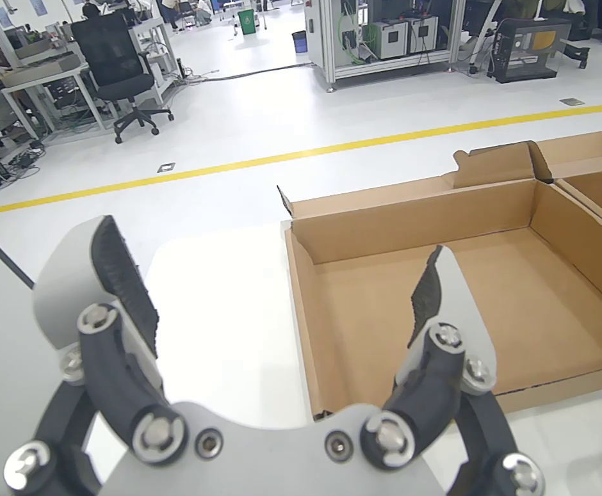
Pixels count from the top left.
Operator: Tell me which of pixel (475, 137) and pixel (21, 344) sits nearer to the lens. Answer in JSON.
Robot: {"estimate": "pixel (21, 344)"}
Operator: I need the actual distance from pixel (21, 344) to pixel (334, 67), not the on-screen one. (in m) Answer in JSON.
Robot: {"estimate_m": 3.008}
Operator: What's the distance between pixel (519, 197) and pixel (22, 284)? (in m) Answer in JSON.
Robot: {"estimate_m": 0.772}
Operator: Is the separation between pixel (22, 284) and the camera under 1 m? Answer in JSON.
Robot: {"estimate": true}
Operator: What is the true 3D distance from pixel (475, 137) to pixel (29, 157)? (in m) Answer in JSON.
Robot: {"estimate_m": 3.838}
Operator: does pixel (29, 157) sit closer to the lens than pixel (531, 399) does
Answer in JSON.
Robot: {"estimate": false}
